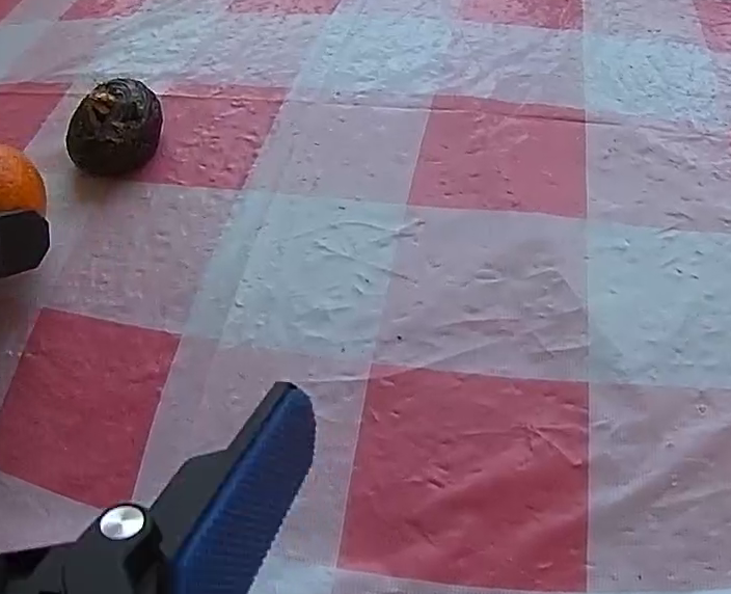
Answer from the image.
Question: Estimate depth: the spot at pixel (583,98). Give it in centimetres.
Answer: 22.1 centimetres

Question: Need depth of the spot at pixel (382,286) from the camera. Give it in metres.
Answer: 0.183 metres

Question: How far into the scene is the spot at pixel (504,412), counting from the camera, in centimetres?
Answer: 15.6 centimetres

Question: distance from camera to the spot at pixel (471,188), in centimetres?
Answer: 20.0 centimetres

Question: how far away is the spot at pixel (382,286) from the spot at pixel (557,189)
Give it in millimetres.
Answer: 65 millimetres

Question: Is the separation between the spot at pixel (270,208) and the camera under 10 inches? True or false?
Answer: true

